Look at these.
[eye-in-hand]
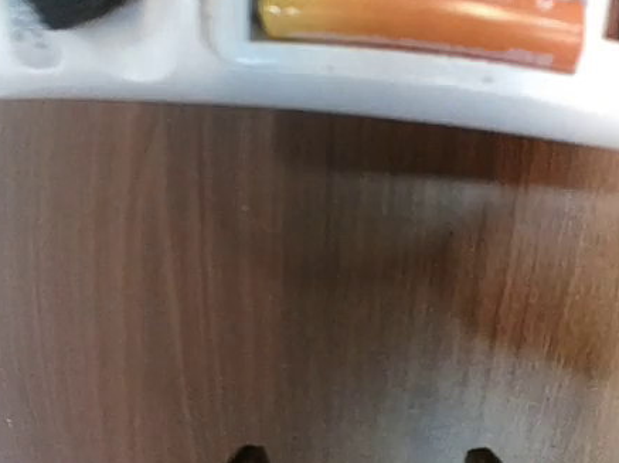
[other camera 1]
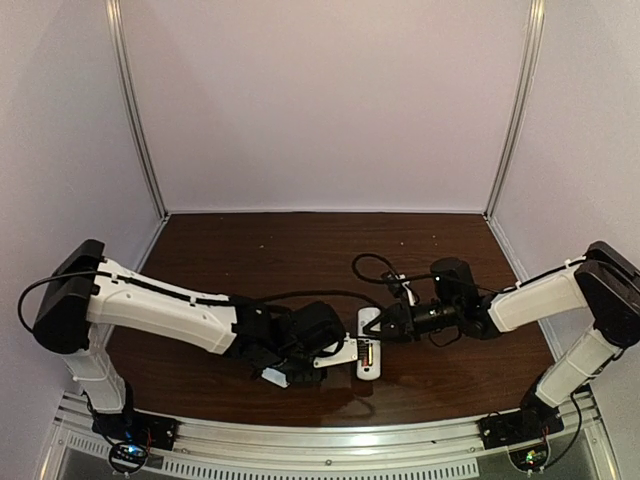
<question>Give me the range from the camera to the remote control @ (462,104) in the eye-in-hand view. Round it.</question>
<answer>~6 centimeters</answer>
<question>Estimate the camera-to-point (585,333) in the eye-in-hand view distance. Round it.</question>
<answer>~12 centimeters</answer>
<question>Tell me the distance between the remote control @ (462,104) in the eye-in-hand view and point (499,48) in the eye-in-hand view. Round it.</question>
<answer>~1 centimeter</answer>
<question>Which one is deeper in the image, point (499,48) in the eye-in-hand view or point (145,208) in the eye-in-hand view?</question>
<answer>Point (145,208) in the eye-in-hand view</answer>
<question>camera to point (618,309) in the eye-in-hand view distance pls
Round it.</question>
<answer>~11 centimeters</answer>
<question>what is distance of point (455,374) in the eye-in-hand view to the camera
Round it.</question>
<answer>~14 centimeters</answer>
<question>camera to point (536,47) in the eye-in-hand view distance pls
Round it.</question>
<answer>~5 centimeters</answer>
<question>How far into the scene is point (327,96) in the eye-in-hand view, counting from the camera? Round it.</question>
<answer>~7 centimeters</answer>
